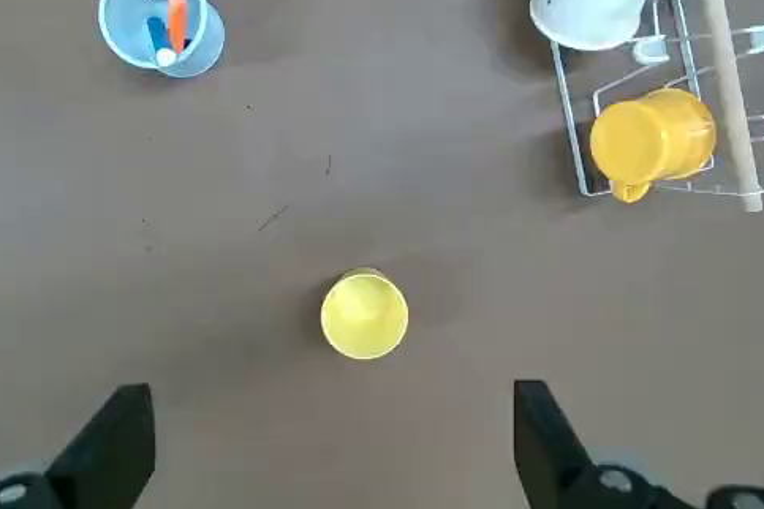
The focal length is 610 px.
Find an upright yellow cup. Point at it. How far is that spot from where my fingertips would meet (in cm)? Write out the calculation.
Where the fingertips would meet: at (338, 384), depth ≈ 15.6 cm
Upright yellow cup: at (366, 315), depth ≈ 60.9 cm
Forward = object depth - fingertip depth = 60.9 - 15.6 = 45.3 cm
Right of the fingertips ≈ 0.3 cm
Down from the fingertips ≈ 9.0 cm
Distance = √(forward² + right² + down²) = √(45.3² + 0.3² + 9.0²) = 46.2 cm
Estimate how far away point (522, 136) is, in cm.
61.5
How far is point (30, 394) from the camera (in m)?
0.62
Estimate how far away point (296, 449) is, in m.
0.62
